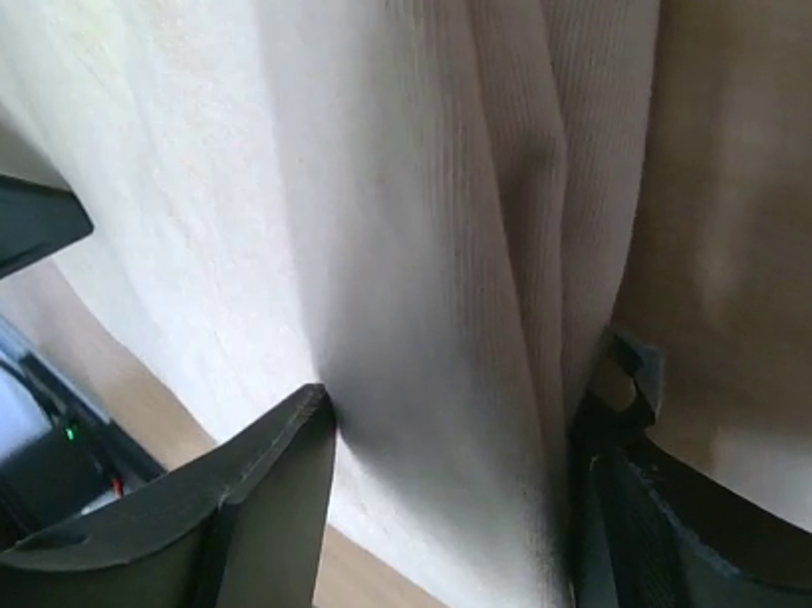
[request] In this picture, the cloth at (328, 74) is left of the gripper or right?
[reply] left
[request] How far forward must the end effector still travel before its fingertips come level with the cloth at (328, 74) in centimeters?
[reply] 1.3 cm
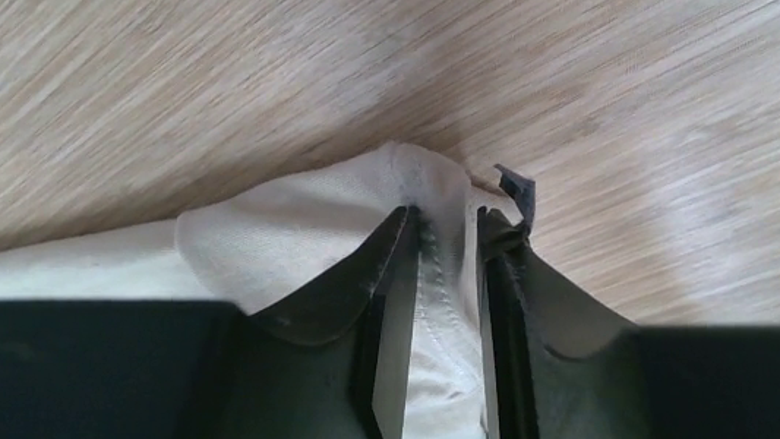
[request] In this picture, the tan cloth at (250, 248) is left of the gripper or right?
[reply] left
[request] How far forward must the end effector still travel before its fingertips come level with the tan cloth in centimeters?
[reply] 1.1 cm
